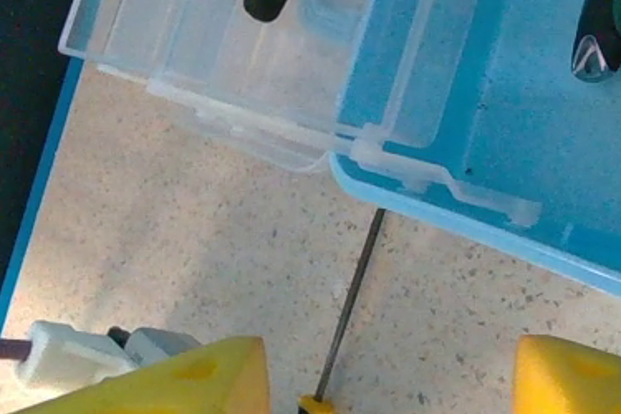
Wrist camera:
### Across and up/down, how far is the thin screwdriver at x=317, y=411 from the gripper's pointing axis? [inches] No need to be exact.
Left: 1 inch, down: 7 inches

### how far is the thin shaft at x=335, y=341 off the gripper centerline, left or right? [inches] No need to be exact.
1 inch left

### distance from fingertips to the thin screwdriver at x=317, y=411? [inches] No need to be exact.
Roughly 9 inches

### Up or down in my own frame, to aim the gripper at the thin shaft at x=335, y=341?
Down

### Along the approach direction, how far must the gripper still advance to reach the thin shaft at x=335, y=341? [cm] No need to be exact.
Roughly 17 centimetres

